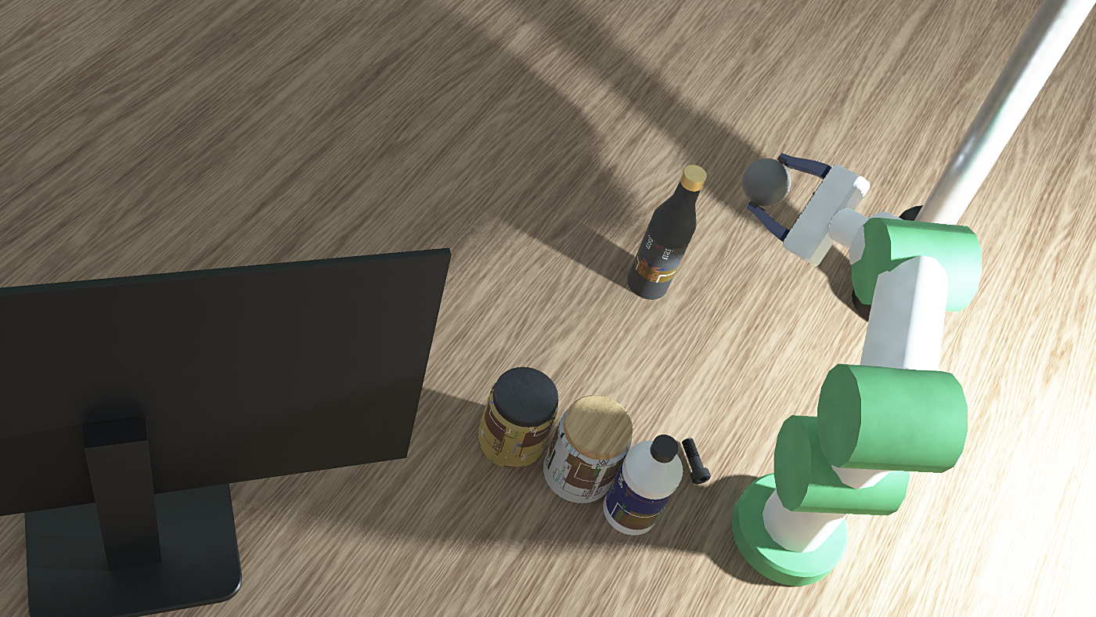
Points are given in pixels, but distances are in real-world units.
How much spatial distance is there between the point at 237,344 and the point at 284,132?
2.420ft

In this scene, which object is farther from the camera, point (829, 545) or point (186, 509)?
point (829, 545)

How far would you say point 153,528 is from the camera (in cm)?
127.3

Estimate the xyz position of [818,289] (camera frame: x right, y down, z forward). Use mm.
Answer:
(397, -28, 1793)

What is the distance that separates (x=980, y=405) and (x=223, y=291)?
1.138 meters

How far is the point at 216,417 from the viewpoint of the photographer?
46.50 inches

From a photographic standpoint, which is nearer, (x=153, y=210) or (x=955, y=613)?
(x=955, y=613)

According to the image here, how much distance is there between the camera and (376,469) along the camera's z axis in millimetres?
1475

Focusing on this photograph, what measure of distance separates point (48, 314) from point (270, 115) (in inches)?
33.11

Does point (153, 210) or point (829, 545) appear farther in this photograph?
point (153, 210)

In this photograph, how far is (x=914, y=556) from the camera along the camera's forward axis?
1555mm

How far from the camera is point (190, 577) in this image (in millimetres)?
1340

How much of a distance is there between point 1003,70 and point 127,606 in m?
1.162

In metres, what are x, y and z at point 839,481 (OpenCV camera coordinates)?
(0.320, 0.189, 1.340)

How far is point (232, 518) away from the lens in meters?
1.390

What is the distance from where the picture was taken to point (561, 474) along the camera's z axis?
1463 millimetres

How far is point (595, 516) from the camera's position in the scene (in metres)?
1.497
